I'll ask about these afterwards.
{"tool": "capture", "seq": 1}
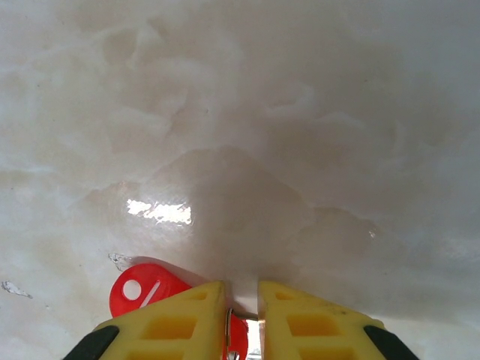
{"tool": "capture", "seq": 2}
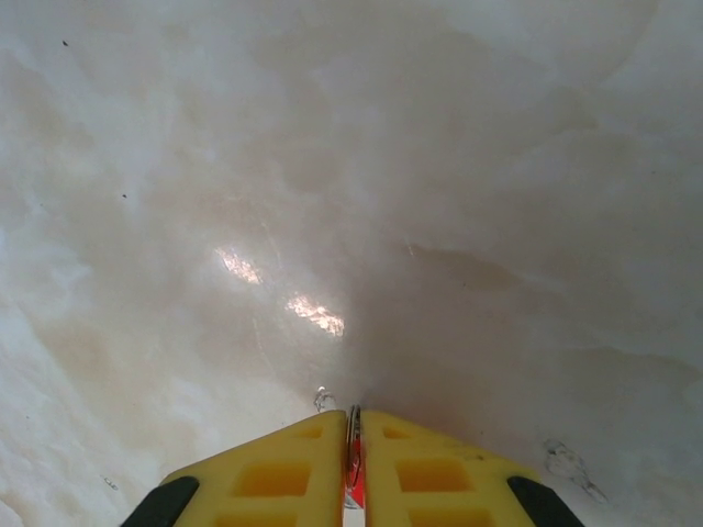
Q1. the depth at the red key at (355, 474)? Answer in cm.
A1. Approximately 10.1 centimeters

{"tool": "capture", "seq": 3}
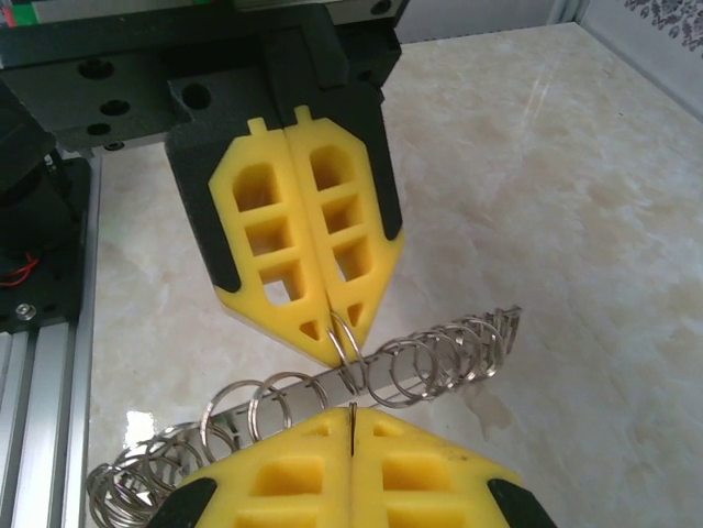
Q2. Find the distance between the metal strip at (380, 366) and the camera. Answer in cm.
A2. Approximately 12.9 centimeters

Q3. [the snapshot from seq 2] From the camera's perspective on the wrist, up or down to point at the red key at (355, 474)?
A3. Down

